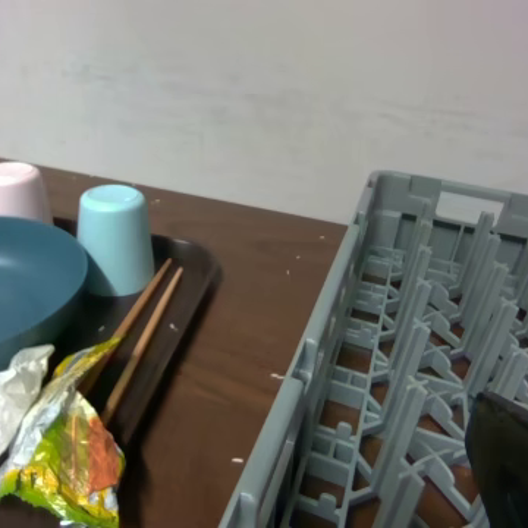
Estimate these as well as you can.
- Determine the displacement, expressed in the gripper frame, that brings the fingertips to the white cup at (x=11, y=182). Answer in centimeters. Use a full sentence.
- The TCP reaches the white cup at (x=11, y=182) after a tool-frame translation of 20 cm to the left, 4 cm down and 36 cm forward.
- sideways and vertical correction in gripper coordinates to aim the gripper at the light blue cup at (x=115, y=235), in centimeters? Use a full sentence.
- Aligning the claw with the light blue cup at (x=115, y=235) in the tool frame takes 10 cm to the left and 8 cm down.
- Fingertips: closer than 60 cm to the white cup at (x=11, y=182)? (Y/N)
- Y
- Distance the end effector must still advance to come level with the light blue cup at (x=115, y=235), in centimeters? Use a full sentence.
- For the fingertips to be even with the light blue cup at (x=115, y=235), the arm must advance 31 cm.
